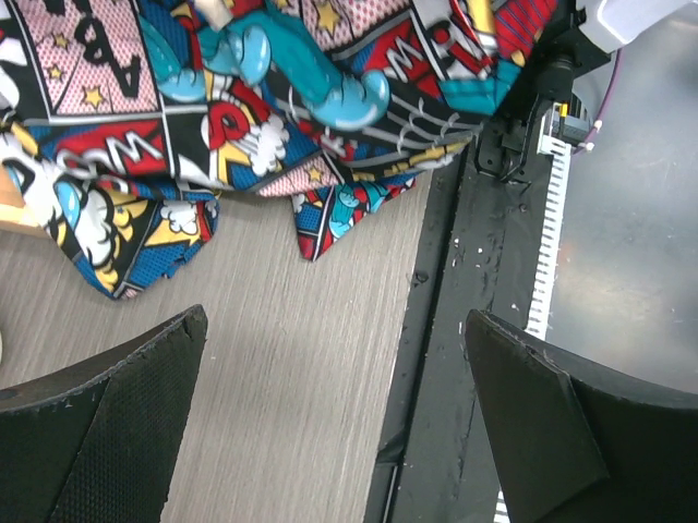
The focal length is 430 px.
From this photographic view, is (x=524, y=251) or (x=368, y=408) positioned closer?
(x=368, y=408)

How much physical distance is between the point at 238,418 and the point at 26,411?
1.182ft

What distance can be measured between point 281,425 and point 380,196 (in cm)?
24.2

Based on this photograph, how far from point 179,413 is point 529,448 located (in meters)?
0.096

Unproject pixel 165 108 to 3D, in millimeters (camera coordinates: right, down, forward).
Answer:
(-142, -120, 327)

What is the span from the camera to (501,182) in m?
0.487

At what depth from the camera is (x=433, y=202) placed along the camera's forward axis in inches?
19.24

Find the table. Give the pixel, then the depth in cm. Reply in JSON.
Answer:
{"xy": [333, 360], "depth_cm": 42.4}

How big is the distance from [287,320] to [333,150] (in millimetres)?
175

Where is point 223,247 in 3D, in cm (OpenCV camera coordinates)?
(-12.6, -1.6, 42.6)

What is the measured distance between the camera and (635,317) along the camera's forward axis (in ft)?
1.601

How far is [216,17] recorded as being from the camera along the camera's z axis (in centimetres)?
28.7

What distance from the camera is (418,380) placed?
17.37 inches

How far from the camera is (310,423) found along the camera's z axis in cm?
40.9

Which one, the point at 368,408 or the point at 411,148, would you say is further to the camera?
the point at 368,408

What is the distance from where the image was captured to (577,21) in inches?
13.94

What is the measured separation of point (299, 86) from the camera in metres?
0.299

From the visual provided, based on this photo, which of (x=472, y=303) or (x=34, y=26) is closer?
(x=34, y=26)
